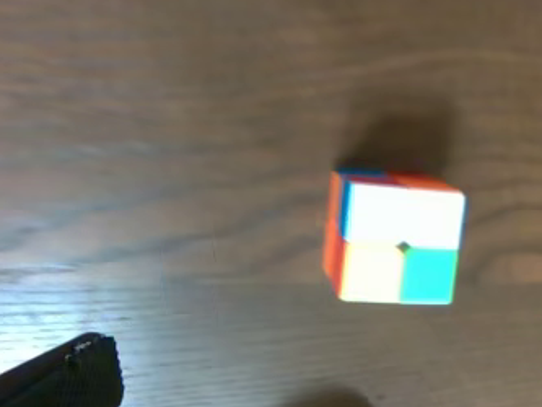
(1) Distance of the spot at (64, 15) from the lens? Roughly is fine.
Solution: about 24 centimetres
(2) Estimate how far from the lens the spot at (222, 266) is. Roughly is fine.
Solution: about 27 centimetres
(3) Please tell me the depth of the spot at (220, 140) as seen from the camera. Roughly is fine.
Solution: about 26 centimetres
